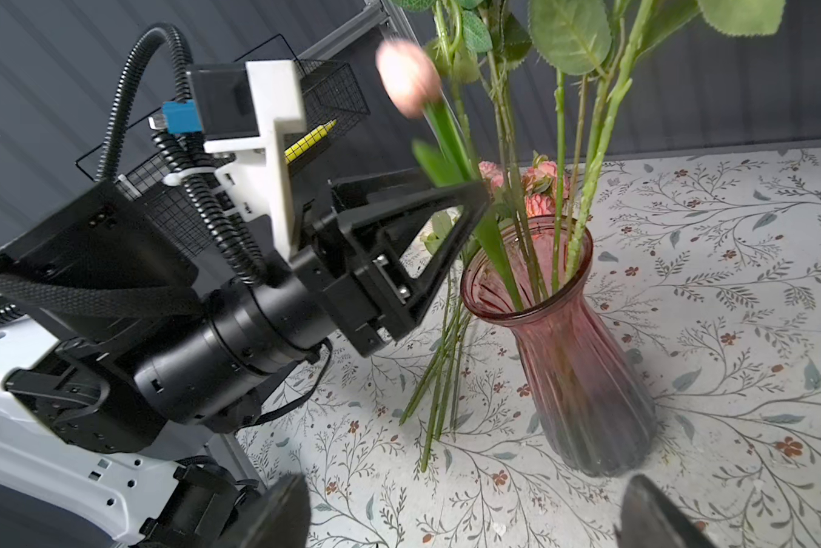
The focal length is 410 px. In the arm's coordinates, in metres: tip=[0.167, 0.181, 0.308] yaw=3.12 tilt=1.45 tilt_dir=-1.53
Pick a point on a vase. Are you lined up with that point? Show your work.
Vase: at (565, 351)
Spot straight below the gripper: below the picture
Offset right in the picture ≈ 0.013 m
Offset up in the picture ≈ 0.161 m
Picture right, in the arm's axes = (cos(yaw), sin(yaw)) = (cos(3.12), sin(3.12)) = (-1.000, 0.022)
Picture up, in the arm's axes = (-sin(yaw), cos(yaw)) = (-0.022, -1.000)
Move = offset right · picture right + offset up · picture up = 0.013 · (-1.000, 0.022) + 0.161 · (-0.022, -1.000) = (-0.017, -0.161) m
New position = tip + move = (0.167, 0.181) + (-0.017, -0.161) = (0.150, 0.020) m
Distance to move = √((-0.017)² + (-0.161)²) = 0.162 m
Lined up (within 0.02 m)? 0.162 ≥ 0.02, so no
